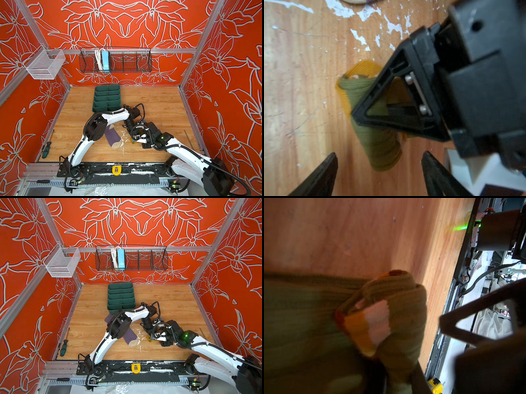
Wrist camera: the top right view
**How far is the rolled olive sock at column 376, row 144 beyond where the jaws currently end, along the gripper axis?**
Roughly 0.5 in ahead of the tips.

